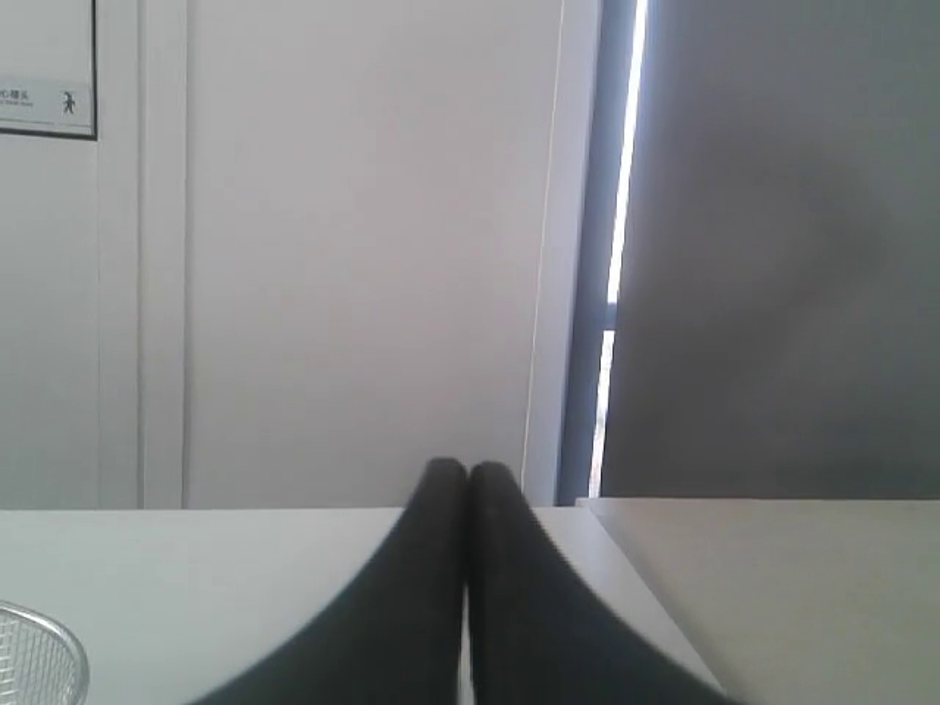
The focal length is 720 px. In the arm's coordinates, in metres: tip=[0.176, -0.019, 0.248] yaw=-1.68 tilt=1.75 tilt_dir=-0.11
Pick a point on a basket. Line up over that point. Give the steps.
Basket: pixel (44, 661)
Going straight down, the gripper lands: below the image
Error right in the image ≈ -0.237 m
Error up in the image ≈ 0.272 m
Image right, in the arm's axes = (cos(yaw), sin(yaw)) = (cos(-1.68), sin(-1.68)) = (-0.109, -0.994)
Image up, in the arm's axes = (-sin(yaw), cos(yaw)) = (0.994, -0.109)
Move = error right × image right + error up × image up = -0.237 × (-0.109, -0.994) + 0.272 × (0.994, -0.109) = (0.296, 0.206) m
New position = tip + move = (0.176, -0.019) + (0.296, 0.206) = (0.472, 0.187) m
Length of the move = √(0.296² + 0.206²) = 0.361 m
Lined up before moving (within 0.02 m)? 0.361 ≥ 0.02, so no
